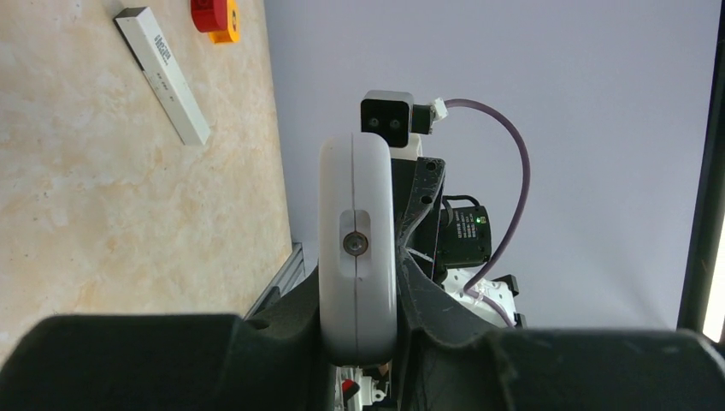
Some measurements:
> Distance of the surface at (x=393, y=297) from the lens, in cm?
8.3 centimetres
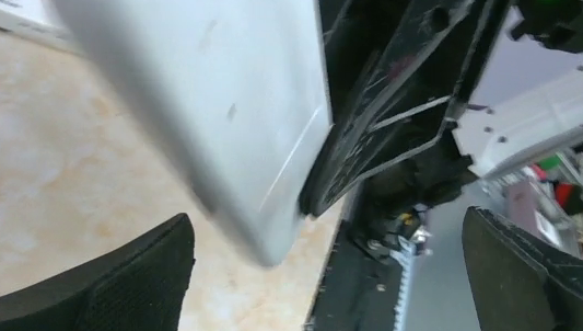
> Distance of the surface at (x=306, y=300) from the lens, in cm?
48.7 centimetres
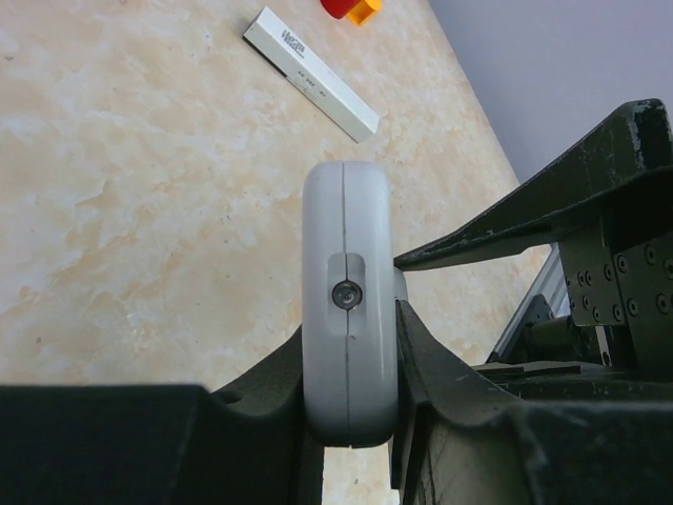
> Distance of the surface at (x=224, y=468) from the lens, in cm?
4.4 centimetres
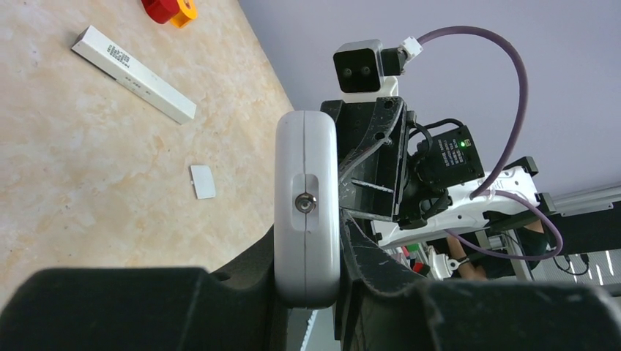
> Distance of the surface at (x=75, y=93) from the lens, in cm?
33.7 centimetres
